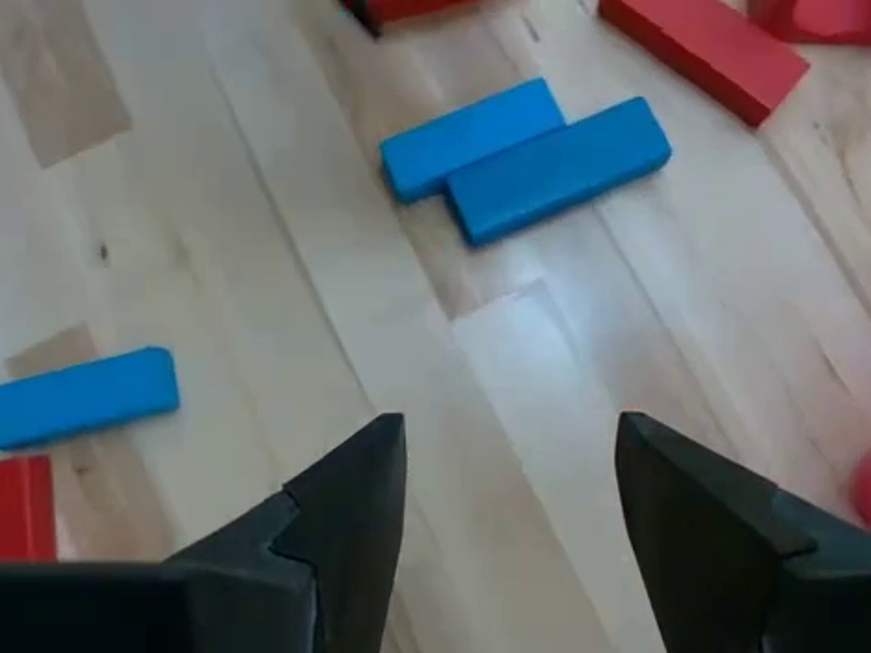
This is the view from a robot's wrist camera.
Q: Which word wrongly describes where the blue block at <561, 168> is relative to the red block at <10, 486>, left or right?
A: left
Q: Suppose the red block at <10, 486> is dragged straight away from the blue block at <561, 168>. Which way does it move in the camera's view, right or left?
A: left
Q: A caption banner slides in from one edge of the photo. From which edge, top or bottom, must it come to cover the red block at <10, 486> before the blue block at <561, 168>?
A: bottom
